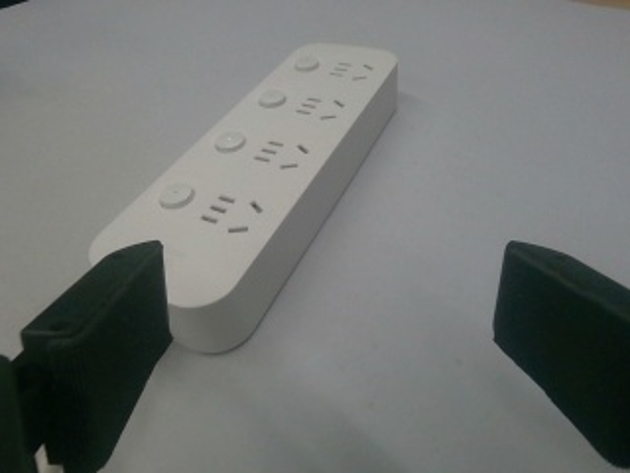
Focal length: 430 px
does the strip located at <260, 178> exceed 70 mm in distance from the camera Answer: Yep
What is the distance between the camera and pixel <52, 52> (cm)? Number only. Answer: 38.1
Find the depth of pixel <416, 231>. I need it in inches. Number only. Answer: 8.0
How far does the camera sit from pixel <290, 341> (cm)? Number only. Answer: 16.6
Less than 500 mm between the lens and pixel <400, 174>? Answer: Yep
